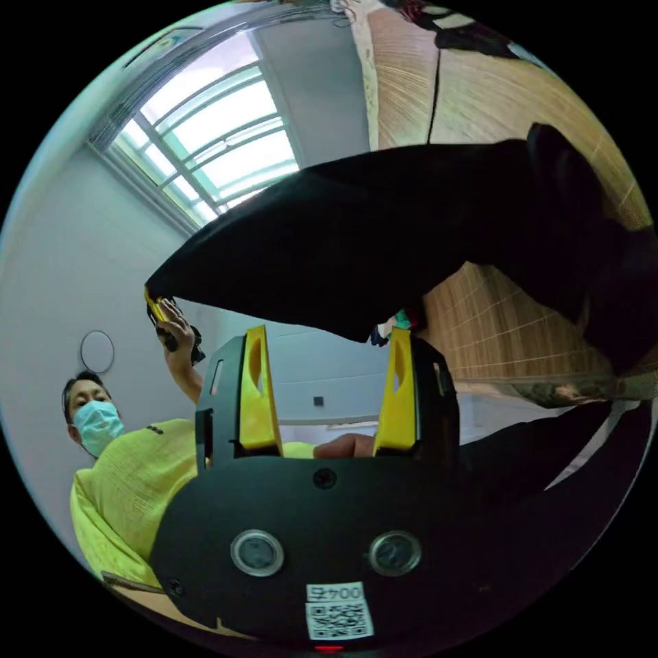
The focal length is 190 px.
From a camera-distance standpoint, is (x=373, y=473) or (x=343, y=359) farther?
(x=343, y=359)

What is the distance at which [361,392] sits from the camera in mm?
1794

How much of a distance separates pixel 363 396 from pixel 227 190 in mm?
2904

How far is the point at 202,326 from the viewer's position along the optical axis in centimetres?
235.0

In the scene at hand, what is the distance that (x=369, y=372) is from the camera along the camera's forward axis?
180.9cm

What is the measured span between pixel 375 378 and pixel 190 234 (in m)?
3.076

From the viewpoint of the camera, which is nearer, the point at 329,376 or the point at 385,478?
the point at 385,478

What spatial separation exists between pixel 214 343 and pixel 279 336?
993mm

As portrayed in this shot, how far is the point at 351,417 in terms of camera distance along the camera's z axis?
1.775 metres

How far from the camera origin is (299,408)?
189.1 centimetres

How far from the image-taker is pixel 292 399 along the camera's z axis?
1.920 meters

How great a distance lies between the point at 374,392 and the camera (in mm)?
1769

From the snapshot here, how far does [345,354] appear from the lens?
1.882 m

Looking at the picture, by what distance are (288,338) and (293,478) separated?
6.678 feet

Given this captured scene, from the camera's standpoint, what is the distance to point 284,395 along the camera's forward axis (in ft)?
6.372

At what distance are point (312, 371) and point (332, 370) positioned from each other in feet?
0.702

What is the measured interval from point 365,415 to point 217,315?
7.244 ft

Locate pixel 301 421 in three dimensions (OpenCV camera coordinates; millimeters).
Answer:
(-282, 912, 1854)

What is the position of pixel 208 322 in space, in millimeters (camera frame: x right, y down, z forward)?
(-1662, -157, 2336)

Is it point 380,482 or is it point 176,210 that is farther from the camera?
point 176,210

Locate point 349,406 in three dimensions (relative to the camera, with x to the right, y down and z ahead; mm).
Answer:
(199, 709, 1798)
